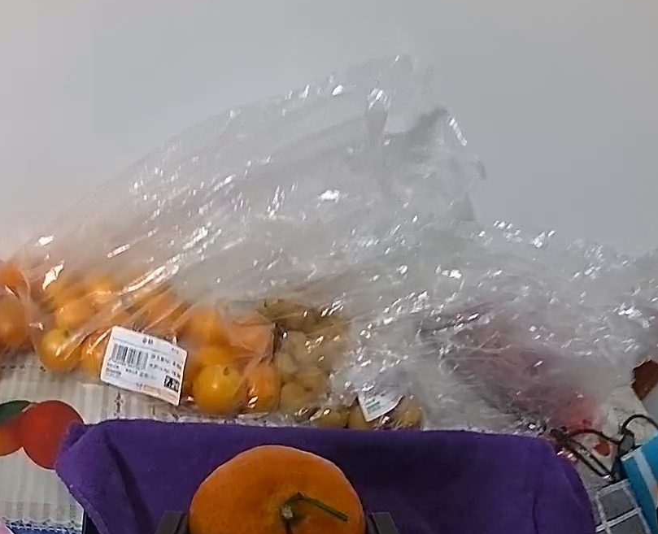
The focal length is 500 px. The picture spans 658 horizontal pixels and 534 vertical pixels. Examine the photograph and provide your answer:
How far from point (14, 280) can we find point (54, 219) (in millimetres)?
52

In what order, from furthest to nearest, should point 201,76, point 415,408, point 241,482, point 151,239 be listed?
point 415,408 > point 201,76 > point 151,239 > point 241,482

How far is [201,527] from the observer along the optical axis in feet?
0.298

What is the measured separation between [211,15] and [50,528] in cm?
31.7

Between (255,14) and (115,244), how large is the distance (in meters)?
0.171

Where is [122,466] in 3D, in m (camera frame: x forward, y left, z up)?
(0.231, 0.109, -0.102)

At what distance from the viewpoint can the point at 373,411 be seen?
325 mm

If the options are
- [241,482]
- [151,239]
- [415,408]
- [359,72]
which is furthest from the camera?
[415,408]

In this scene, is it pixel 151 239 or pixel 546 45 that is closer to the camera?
pixel 151 239

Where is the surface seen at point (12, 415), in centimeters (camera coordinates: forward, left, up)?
(25.5, 19.5, -8.2)

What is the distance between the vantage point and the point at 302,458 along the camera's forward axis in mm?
105

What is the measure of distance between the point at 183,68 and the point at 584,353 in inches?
12.64

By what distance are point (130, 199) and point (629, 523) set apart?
0.456 meters

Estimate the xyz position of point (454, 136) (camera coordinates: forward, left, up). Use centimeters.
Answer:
(37.2, -9.6, 10.4)

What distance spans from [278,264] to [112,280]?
10.6 cm

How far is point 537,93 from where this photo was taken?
14.71 inches

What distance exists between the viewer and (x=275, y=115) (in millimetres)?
252

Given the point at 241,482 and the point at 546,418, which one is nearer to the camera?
the point at 241,482

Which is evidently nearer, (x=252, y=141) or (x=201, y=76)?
(x=252, y=141)

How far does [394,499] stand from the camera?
0.953 ft

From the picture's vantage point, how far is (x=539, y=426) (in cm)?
36.7

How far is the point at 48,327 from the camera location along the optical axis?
29.2cm

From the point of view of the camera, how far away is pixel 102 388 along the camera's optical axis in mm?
299
